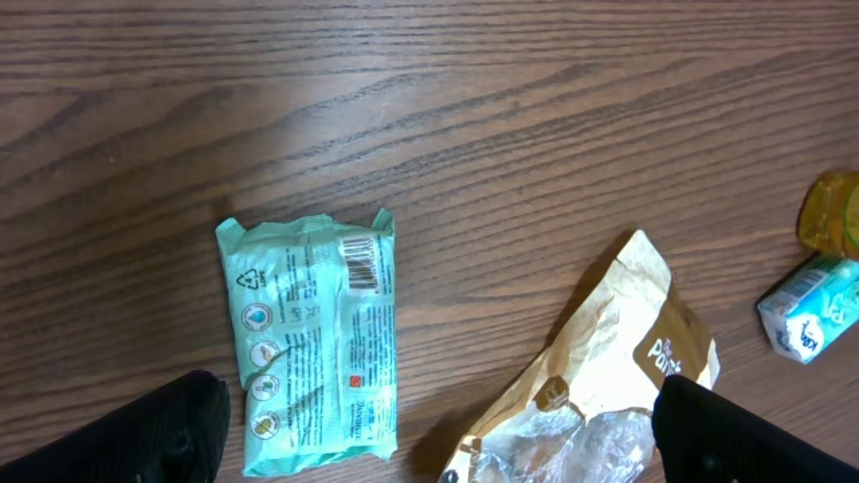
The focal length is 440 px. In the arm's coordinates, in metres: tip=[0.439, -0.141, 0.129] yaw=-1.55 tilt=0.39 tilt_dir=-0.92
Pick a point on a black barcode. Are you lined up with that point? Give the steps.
Black barcode: at (359, 252)
Where the gripper would land: (350, 262)
Error right in the picture ≈ 0.004 m
Error up in the picture ≈ 0.004 m
Picture right, in the arm's axes = (cos(yaw), sin(yaw)) = (cos(-1.55), sin(-1.55)) = (0.021, -1.000)
Picture up, in the arm's axes = (-sin(yaw), cos(yaw)) = (1.000, 0.021)
Move = error right × picture right + error up × picture up = 0.004 × (0.021, -1.000) + 0.004 × (1.000, 0.021) = (0.004, -0.004) m
Target = tip + move = (0.439, -0.141) + (0.004, -0.004) = (0.443, -0.145) m
Distance to move = √(0.004² + (-0.004)²) = 0.006 m
Lined up (within 0.02 m)? 0.006 < 0.02, so yes
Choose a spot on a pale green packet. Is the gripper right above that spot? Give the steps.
Pale green packet: at (309, 267)
Where the gripper would land: (350, 262)
Error right in the picture ≈ -0.018 m
Error up in the picture ≈ -0.001 m
Picture right, in the arm's axes = (cos(yaw), sin(yaw)) = (cos(-1.55), sin(-1.55)) = (0.021, -1.000)
Picture up, in the arm's axes = (-sin(yaw), cos(yaw)) = (1.000, 0.021)
Move = error right × picture right + error up × picture up = -0.018 × (0.021, -1.000) + (-0.001) × (1.000, 0.021) = (-0.001, 0.018) m
Target = tip + move = (0.439, -0.141) + (-0.001, 0.018) = (0.438, -0.123) m
Distance to move = √((-0.001)² + 0.018²) = 0.018 m
Lined up (within 0.02 m)? 0.018 < 0.02, so yes
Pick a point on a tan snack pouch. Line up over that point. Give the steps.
Tan snack pouch: at (565, 431)
Where the gripper would land: (350, 262)
Error right in the picture ≈ 0.123 m
Error up in the picture ≈ -0.114 m
Picture right, in the arm's axes = (cos(yaw), sin(yaw)) = (cos(-1.55), sin(-1.55)) = (0.021, -1.000)
Picture up, in the arm's axes = (-sin(yaw), cos(yaw)) = (1.000, 0.021)
Move = error right × picture right + error up × picture up = 0.123 × (0.021, -1.000) + (-0.114) × (1.000, 0.021) = (-0.111, -0.125) m
Target = tip + move = (0.439, -0.141) + (-0.111, -0.125) = (0.328, -0.266) m
Distance to move = √((-0.111)² + (-0.125)²) = 0.167 m
Lined up before the move (within 0.02 m)? 0.167 ≥ 0.02, so no
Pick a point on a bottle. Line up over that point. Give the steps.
Bottle: at (830, 209)
Where the gripper would land: (350, 262)
Error right in the picture ≈ 0.336 m
Error up in the picture ≈ 0.010 m
Picture right, in the arm's axes = (cos(yaw), sin(yaw)) = (cos(-1.55), sin(-1.55)) = (0.021, -1.000)
Picture up, in the arm's axes = (-sin(yaw), cos(yaw)) = (1.000, 0.021)
Move = error right × picture right + error up × picture up = 0.336 × (0.021, -1.000) + 0.010 × (1.000, 0.021) = (0.017, -0.336) m
Target = tip + move = (0.439, -0.141) + (0.017, -0.336) = (0.456, -0.477) m
Distance to move = √(0.017² + (-0.336)²) = 0.336 m
Lined up before the move (within 0.02 m)? 0.336 ≥ 0.02, so no
